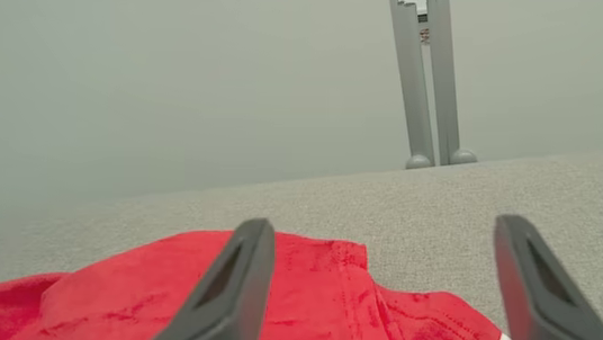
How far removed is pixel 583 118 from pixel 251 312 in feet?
2.61

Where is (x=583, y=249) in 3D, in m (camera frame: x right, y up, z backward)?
(0.186, -0.052, -0.346)

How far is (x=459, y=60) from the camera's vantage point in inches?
30.36

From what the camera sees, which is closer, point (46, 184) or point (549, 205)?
point (549, 205)

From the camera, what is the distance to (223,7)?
804 mm

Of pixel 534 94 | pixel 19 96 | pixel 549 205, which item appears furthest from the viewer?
pixel 19 96

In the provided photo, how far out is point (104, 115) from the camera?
3.006 feet

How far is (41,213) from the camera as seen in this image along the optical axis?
1.992ft

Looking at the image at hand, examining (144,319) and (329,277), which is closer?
(144,319)

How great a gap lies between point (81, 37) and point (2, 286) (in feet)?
1.98

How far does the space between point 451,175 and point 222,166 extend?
1.635 feet

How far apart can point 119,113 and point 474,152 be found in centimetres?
55.5

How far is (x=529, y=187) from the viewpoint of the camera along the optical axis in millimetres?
439

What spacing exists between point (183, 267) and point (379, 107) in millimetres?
557

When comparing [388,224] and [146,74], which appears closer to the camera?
[388,224]

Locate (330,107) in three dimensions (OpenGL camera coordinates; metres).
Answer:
(0.046, 0.093, -0.837)

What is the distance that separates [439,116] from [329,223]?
0.43m

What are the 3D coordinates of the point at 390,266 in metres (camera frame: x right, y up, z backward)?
(0.062, -0.066, -0.372)

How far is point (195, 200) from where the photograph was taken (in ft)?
1.81

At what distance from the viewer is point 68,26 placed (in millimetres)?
862

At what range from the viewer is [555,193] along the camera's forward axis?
420 mm

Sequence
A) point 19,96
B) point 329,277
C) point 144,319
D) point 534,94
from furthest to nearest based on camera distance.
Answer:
1. point 19,96
2. point 534,94
3. point 329,277
4. point 144,319

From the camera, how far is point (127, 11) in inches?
32.82
